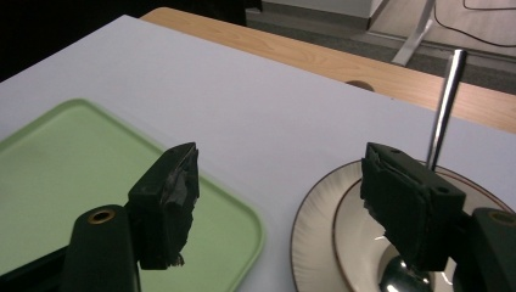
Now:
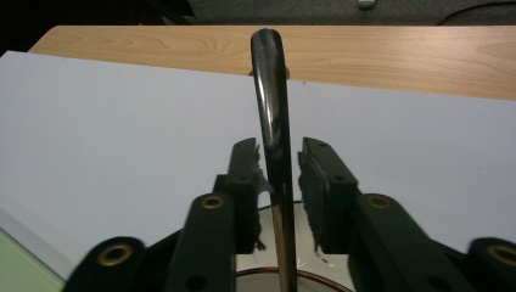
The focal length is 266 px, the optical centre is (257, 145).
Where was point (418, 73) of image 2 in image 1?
[469, 114]
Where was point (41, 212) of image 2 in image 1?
[173, 136]
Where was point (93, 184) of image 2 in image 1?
[219, 126]
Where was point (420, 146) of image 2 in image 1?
[473, 153]
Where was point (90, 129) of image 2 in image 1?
[213, 89]
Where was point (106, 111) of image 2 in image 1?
[226, 80]
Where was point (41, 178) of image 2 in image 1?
[170, 113]
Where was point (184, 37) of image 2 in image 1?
[286, 45]
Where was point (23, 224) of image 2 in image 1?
[157, 141]
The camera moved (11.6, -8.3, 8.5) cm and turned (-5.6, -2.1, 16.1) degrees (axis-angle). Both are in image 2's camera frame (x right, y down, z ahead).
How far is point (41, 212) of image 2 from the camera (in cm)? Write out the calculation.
In image 1: (173, 136)
Lens distortion: small
With the camera's turn undone = (173, 136) rotated by (5.6, 2.1, -16.1) degrees = (180, 133)
Disparity in x = 180 - 41 = 139 px
Pixels from centre = 180 - 257 = -77 px
Depth = (focal length · move right - pixels from centre · move ahead) / disparity = (266 · 11.6 - (-77) · 8.5) / 139 = (3085.6 - (-654.5)) / 139 = 3740.1 / 139 = 26.9 cm
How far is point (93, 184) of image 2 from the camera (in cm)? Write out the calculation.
In image 1: (219, 126)
Lens distortion: small
With the camera's turn undone = (219, 126) rotated by (5.6, 2.1, -16.1) degrees = (221, 110)
Disparity in x = 221 - 93 = 128 px
Pixels from centre = 221 - 257 = -36 px
Depth = (focal length · move right - pixels from centre · move ahead) / disparity = (266 · 11.6 - (-36) · 8.5) / 128 = (3085.6 - (-306)) / 128 = 3391.6 / 128 = 26.5 cm
